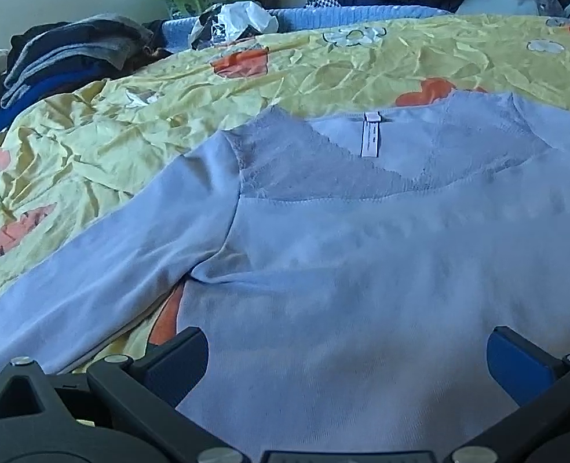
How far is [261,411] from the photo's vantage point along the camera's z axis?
181mm

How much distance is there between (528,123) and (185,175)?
29.2 cm

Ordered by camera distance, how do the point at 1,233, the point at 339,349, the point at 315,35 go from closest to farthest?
the point at 339,349, the point at 1,233, the point at 315,35

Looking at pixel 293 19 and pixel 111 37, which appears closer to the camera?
pixel 111 37

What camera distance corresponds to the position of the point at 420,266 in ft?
0.747

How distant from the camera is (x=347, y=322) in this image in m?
0.210

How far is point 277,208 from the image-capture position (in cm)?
28.8

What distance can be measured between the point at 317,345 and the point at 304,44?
551mm

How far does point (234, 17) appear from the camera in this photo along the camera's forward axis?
0.800m

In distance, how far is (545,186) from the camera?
255mm

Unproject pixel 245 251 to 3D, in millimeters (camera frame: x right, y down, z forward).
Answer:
(-24, 12, 264)

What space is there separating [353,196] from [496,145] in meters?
0.126

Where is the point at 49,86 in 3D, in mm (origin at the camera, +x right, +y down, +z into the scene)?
(-415, -244, 640)

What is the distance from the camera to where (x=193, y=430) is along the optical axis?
69 millimetres

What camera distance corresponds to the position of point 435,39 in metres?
0.564

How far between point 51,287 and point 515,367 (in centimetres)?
28.6

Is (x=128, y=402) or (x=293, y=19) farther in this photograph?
(x=293, y=19)
